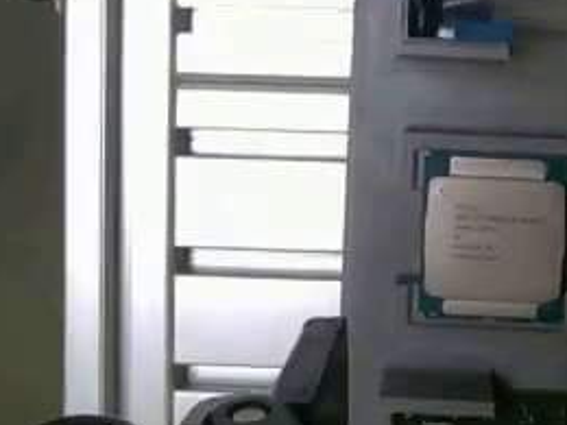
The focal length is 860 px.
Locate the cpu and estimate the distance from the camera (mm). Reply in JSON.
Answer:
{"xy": [491, 236], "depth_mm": 256}

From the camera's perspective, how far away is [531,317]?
25.9 cm

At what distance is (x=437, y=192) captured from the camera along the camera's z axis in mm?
258

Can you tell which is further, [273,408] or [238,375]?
[238,375]

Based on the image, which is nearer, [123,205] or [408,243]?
[408,243]

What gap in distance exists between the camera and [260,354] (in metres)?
0.299

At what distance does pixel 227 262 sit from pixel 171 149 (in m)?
0.042

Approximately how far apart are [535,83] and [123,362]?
16.7 cm

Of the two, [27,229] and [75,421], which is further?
[27,229]

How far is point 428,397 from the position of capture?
10.29 inches

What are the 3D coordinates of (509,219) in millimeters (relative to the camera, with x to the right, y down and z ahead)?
(68, 2, 254)

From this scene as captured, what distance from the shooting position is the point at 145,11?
0.287 metres

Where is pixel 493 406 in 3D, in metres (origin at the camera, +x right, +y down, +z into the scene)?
(0.065, 0.060, 0.267)

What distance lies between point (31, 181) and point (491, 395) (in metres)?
1.007

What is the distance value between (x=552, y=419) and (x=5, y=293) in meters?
1.059

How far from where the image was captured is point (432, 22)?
0.246 m

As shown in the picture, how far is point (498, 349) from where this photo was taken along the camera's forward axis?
27.4 centimetres

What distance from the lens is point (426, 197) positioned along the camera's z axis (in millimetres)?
261
